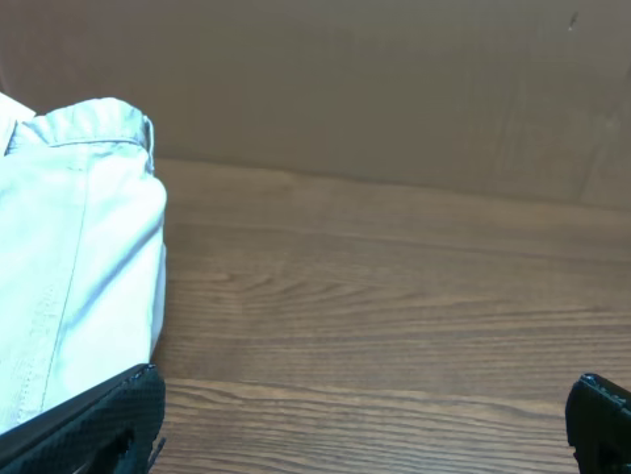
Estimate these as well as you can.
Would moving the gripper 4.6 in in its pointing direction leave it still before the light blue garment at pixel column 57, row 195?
Yes
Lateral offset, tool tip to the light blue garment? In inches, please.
7.2 left
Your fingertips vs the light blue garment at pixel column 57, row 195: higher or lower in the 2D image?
Lower
